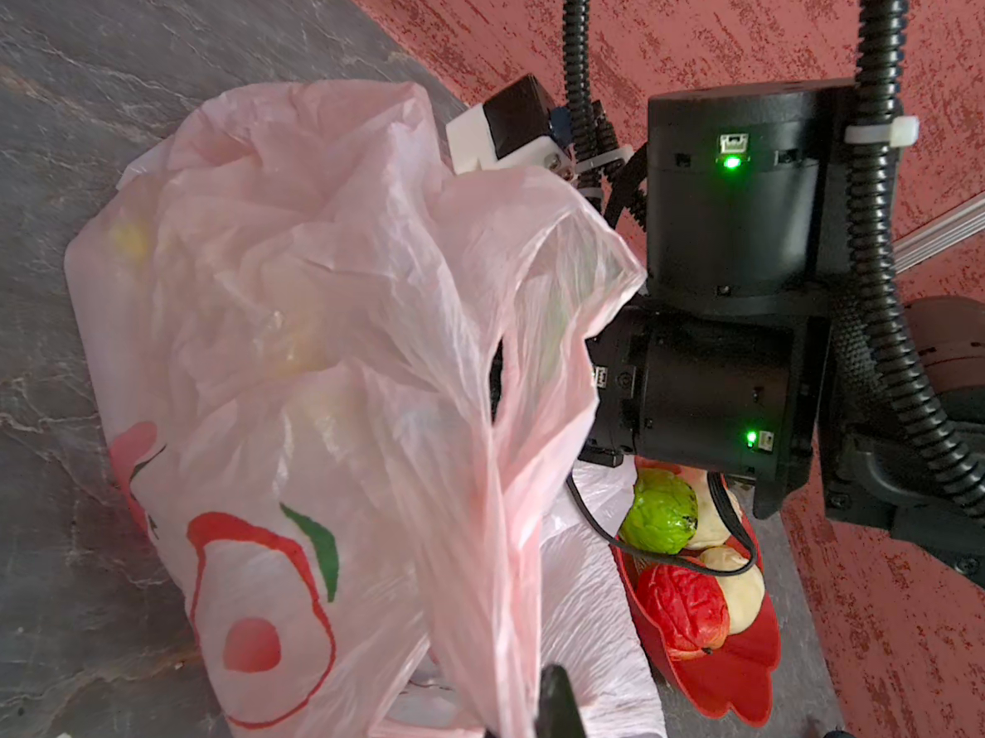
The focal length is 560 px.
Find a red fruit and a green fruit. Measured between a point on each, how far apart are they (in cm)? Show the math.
Red fruit: at (680, 596), depth ≈ 42.0 cm
Green fruit: at (663, 517), depth ≈ 44.7 cm
Offset across the image ≈ 5.0 cm
Depth offset = 44.7 − 42.0 = 2.7 cm
Total distance = √(offset across the image² + depth offset²) = √(5.0² + 2.7²) = 5.7 cm
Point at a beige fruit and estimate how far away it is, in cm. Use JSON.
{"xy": [740, 589], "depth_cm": 46.5}
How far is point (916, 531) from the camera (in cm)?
17.2
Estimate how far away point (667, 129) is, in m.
0.162
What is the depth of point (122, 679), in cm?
20.4
